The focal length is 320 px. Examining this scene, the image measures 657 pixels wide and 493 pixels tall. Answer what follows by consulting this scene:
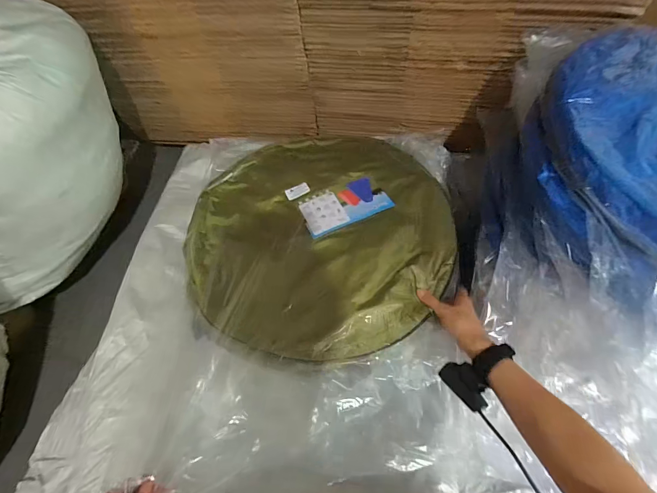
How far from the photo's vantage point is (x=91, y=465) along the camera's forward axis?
57.7 centimetres

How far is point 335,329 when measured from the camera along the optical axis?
20.67 inches

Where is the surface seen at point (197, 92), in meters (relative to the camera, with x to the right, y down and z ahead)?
(-0.422, -0.494, 1.033)

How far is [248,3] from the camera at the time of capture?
0.69m

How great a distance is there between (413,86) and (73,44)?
2.423ft

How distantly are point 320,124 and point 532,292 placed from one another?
26.82 inches

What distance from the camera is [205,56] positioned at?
92.1cm

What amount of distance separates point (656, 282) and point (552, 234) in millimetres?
127

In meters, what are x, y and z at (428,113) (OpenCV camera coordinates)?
(0.256, -0.340, 0.824)

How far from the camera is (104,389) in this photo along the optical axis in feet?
2.10

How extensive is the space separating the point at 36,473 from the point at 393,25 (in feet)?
3.73

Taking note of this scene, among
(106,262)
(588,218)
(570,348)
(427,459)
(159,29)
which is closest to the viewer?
(588,218)

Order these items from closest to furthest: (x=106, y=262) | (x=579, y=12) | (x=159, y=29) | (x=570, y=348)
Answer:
1. (x=570, y=348)
2. (x=579, y=12)
3. (x=159, y=29)
4. (x=106, y=262)

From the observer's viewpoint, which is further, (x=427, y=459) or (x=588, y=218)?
(x=427, y=459)

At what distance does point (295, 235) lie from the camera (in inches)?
24.74

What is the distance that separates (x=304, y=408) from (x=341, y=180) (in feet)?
1.49

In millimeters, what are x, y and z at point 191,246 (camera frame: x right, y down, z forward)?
(-283, 0, 665)

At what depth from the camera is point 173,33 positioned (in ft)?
2.79

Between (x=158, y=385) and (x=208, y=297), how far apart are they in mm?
273

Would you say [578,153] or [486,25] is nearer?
[578,153]

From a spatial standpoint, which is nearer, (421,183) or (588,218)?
(588,218)

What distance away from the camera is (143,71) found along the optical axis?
37.01 inches

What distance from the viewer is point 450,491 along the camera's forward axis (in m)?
0.53
